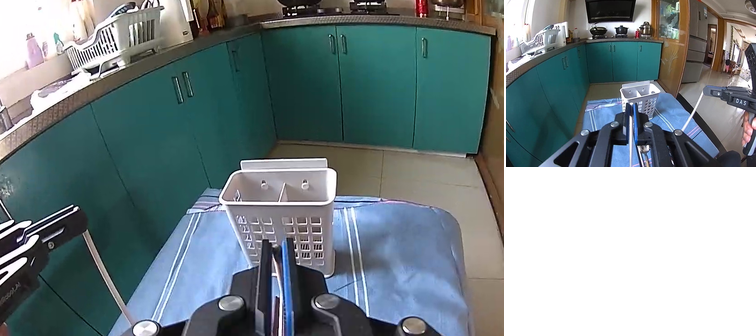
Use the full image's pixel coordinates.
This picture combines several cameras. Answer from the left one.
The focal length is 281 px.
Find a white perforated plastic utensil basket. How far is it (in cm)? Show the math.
Location: (282, 217)
Edges: (226, 215), (333, 217)
Size in the image = √((333 - 226)² + (217 - 215)²) = 107 px
Real size ≈ 13.8 cm
Depth = focal length × real size / size in the image = 281 × 13.8 / 107 = 36.2 cm
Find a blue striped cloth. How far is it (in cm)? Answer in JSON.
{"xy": [400, 272], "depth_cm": 39.1}
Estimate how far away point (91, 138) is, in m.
0.61
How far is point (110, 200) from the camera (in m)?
0.70
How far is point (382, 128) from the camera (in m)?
1.53
